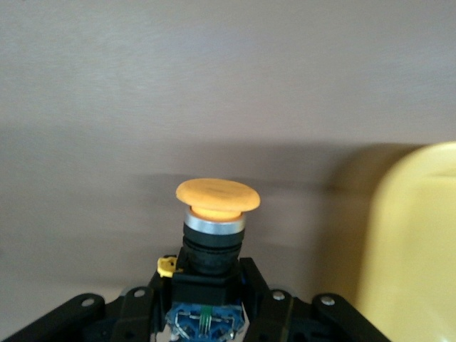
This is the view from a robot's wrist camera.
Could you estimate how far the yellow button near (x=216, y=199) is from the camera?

0.124 m

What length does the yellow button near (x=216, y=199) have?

0.039 m

